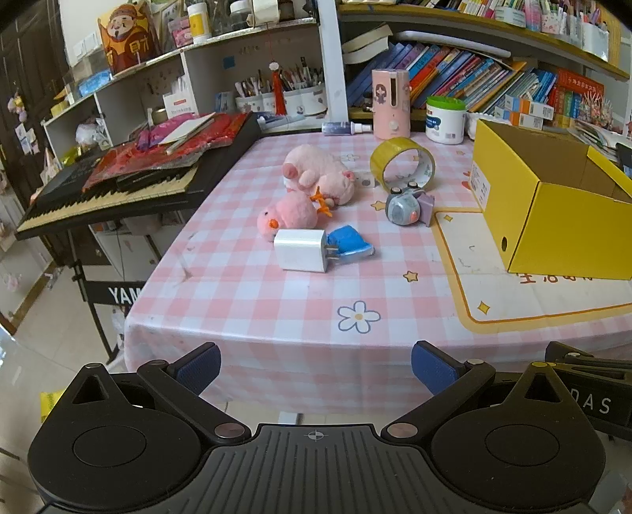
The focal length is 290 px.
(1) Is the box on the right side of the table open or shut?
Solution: Open at the top
(2) the depth at the charger located at (301, 250)?
Solution: Estimated at 29.7 cm.
(3) At what distance from the camera does the surface at (131, 360) appear?
Solution: 33.3 cm from the camera.
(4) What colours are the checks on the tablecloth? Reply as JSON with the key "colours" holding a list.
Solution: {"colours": ["pink", "white"]}
(5) Looking at this photo, what's the depth of the blue packet located at (350, 244)?
Solution: It's 31.2 cm away.
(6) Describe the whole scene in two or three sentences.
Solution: A table with a checked cloth stands in a room, holding soft toys, a roll of tape, a white plug-in charger, a box and a few other small items. Behind it are shelves packed with books and pens, and a keyboard on a stand is to the left. Black gripper parts are visible along the bottom of the view.
(7) Tell me the distance from the viewpoint to the surface at (280, 368).
Solution: About 28.0 cm.
